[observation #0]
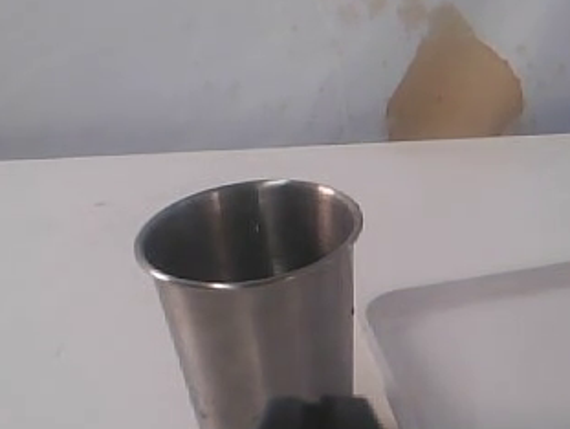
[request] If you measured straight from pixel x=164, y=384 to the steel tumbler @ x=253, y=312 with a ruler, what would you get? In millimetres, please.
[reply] 156 millimeters.
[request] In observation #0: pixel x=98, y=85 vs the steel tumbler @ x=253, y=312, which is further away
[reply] Pixel x=98, y=85.
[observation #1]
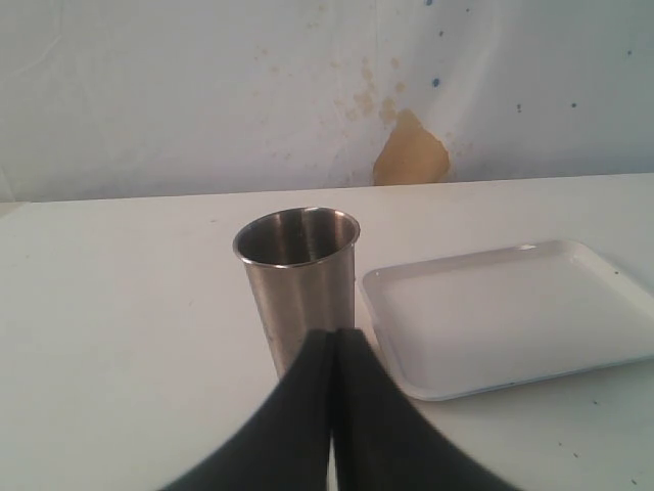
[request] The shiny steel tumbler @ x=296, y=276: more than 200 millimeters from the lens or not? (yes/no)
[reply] Yes.
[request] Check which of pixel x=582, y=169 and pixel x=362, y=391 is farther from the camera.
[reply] Pixel x=582, y=169.
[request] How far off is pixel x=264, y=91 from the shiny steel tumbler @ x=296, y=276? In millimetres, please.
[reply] 441 millimeters.
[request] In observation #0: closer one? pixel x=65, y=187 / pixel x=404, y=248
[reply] Pixel x=404, y=248.
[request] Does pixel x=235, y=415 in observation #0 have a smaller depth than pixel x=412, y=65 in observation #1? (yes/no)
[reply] Yes.
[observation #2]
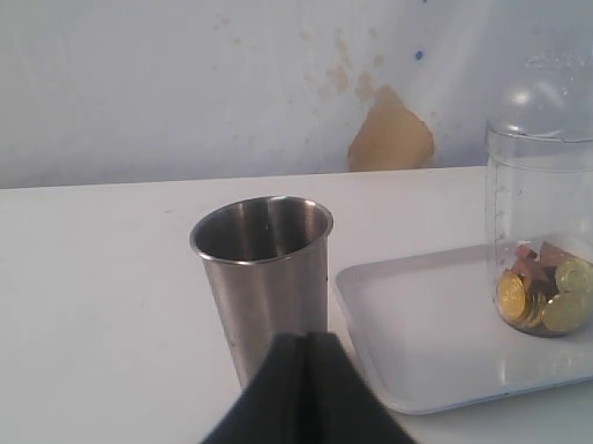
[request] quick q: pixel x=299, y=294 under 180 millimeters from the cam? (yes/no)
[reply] No.
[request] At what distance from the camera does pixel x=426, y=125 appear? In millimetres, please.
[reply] 709 millimeters.
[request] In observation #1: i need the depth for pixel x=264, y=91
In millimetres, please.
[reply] 685 millimeters.
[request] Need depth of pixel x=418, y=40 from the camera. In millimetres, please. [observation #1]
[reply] 649 millimeters.
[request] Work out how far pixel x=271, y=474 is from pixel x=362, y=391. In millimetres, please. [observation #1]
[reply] 28 millimeters.
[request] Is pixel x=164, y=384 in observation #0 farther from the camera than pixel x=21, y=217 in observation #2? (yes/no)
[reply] No.
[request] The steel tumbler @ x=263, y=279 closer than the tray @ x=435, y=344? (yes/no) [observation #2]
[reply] Yes.
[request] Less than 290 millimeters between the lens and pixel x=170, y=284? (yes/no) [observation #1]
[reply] No.
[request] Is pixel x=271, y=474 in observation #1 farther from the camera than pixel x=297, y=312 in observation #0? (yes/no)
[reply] No.
